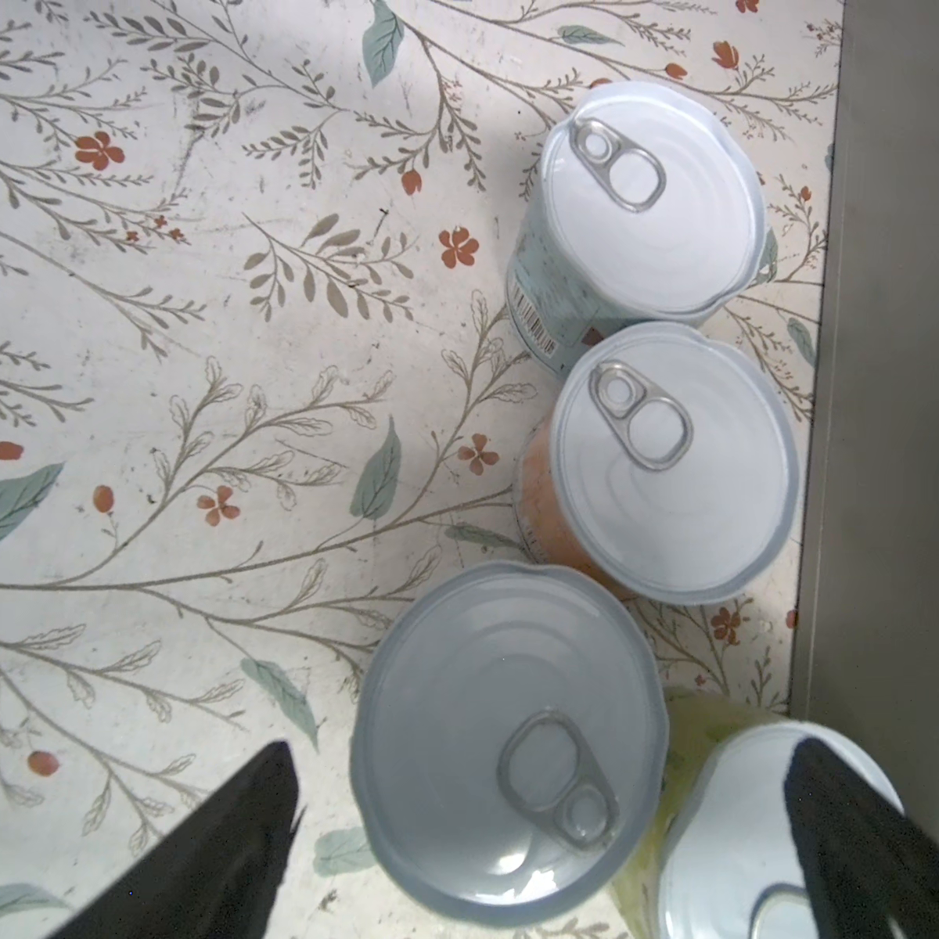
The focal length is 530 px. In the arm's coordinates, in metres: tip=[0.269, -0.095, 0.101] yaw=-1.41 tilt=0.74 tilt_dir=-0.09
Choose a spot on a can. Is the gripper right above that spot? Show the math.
Can: pixel (488, 691)
Spot straight below the gripper: (507, 736)
Offset right in the picture ≈ -0.004 m
Offset up in the picture ≈ 0.010 m
Picture right, in the arm's axes = (cos(yaw), sin(yaw)) = (cos(-1.41), sin(-1.41)) = (0.160, -0.987)
Picture up, in the arm's axes = (-sin(yaw), cos(yaw)) = (0.987, 0.160)
Move = offset right * picture right + offset up * picture up = -0.004 * (0.160, -0.987) + 0.010 * (0.987, 0.160) = (0.009, 0.006) m
New position = tip + move = (0.269, -0.095) + (0.009, 0.006) = (0.278, -0.089) m
Length of the move = sqrt(0.009^2 + 0.006^2) = 0.011 m
Lined up (within 0.02 m)? 0.011 < 0.02, so yes
